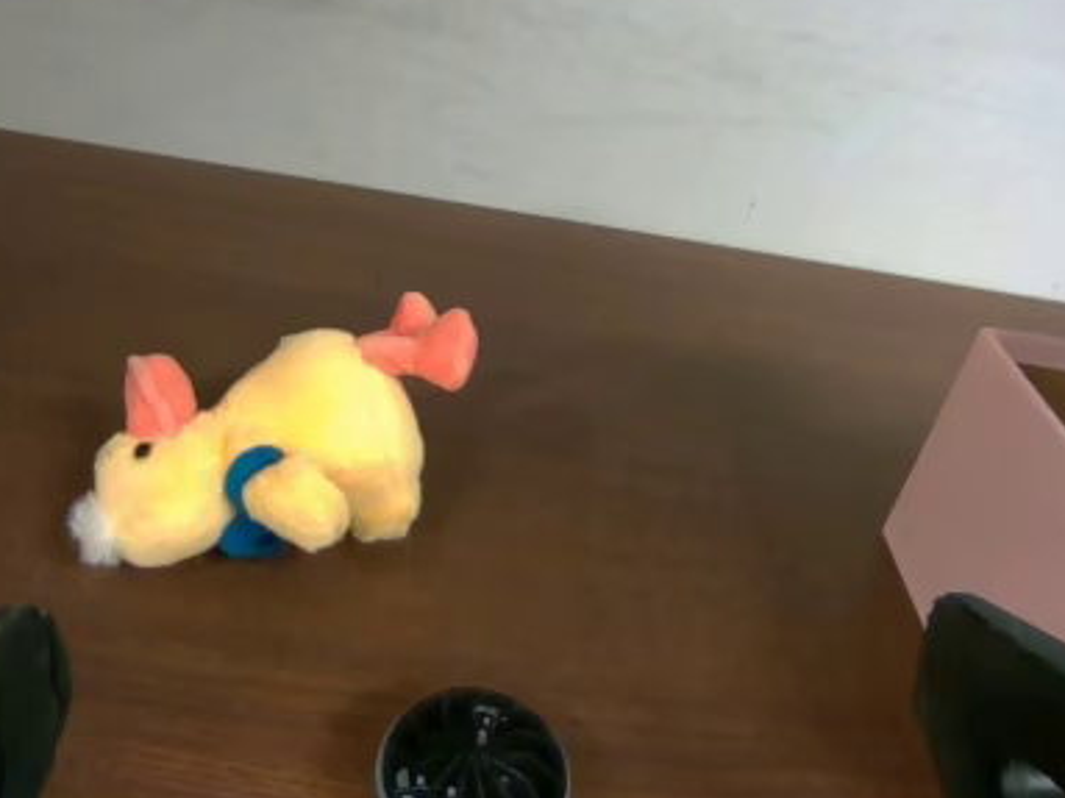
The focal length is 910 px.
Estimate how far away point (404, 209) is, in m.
0.595
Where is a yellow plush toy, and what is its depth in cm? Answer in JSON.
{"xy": [251, 476], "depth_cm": 30.1}
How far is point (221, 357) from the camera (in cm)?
42.2
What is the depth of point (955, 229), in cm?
60.2
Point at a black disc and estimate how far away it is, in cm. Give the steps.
Pixel: (474, 766)
Edge pixels: (379, 756), (563, 756)
Size in pixels = 563 - 379 = 184 px
True size ≈ 5.0 cm
Depth = focal length · true size / size in pixels = 910 · 5.0 / 184 = 24.7 cm
